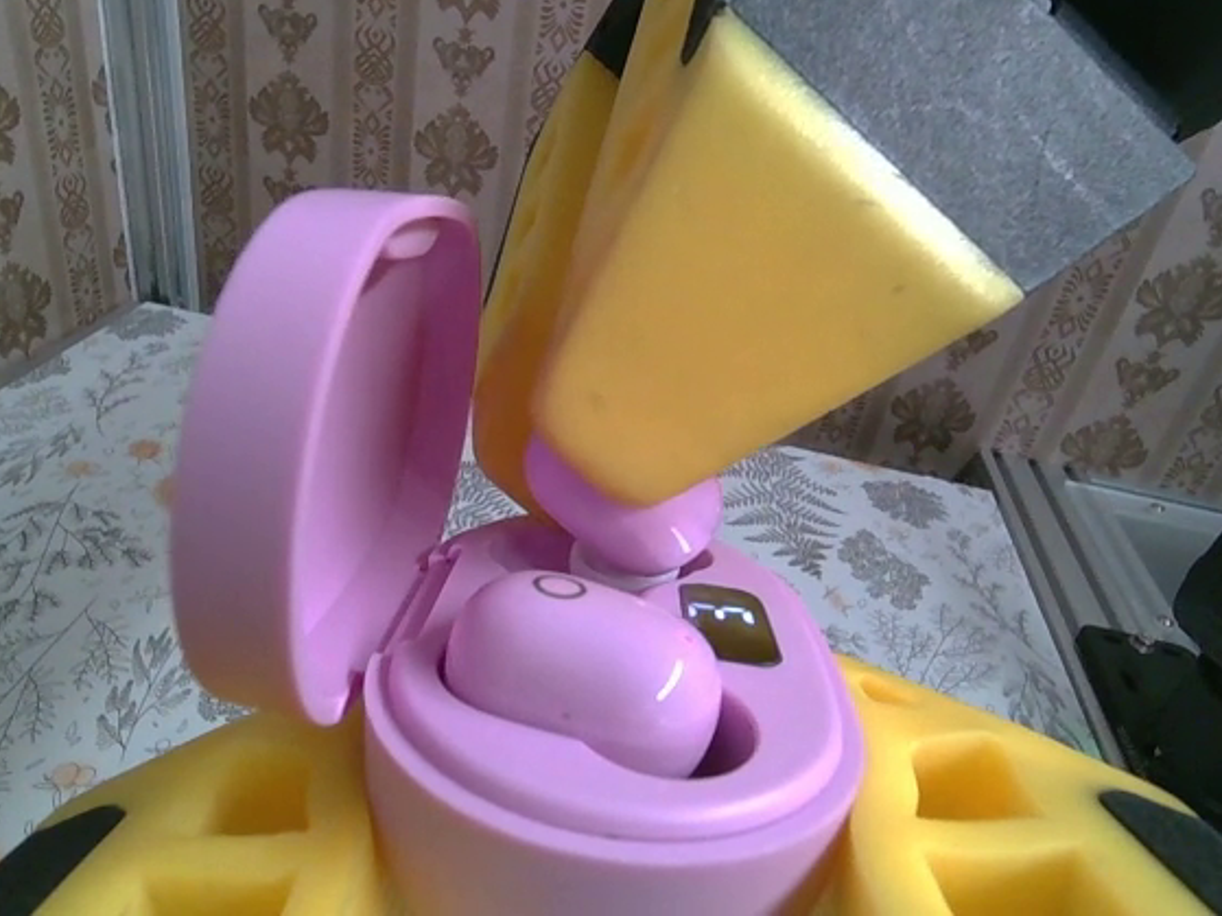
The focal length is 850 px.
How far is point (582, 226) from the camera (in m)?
0.084
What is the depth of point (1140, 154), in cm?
8.1
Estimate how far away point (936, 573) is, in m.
0.555
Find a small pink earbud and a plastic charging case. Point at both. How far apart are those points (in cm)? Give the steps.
Small pink earbud: at (641, 517), depth ≈ 8.2 cm
Plastic charging case: at (606, 796), depth ≈ 5.9 cm
Gap in the image plane ≈ 1.7 cm
Depth gap = 8.2 - 5.9 = 2.3 cm
Distance = √(gap in the image plane² + depth gap²) = √(1.7² + 2.3²) = 2.9 cm
